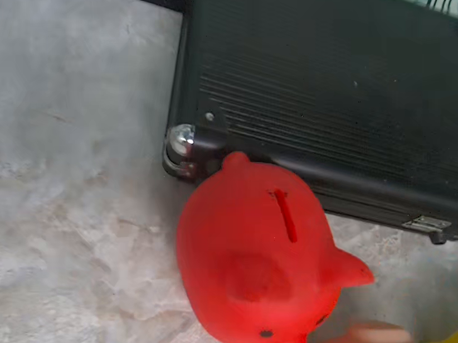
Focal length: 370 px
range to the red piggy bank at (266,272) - 20.7 cm
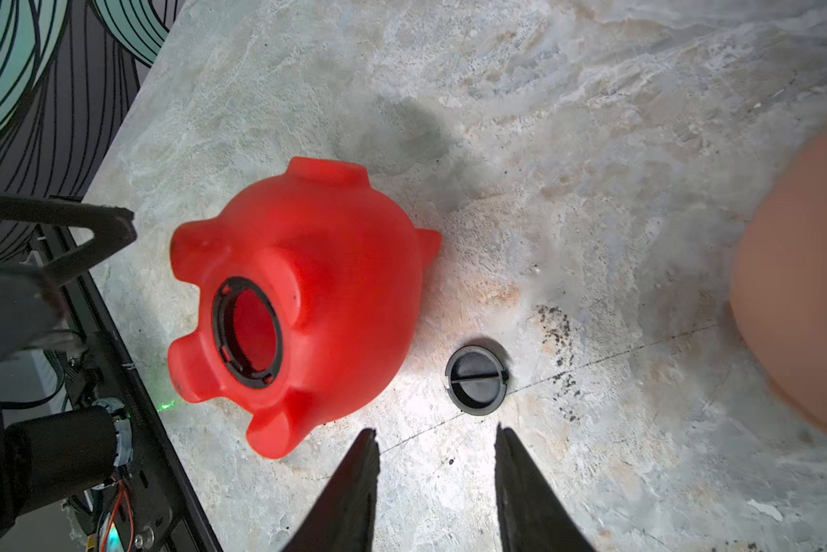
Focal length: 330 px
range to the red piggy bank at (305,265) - 11.8 cm
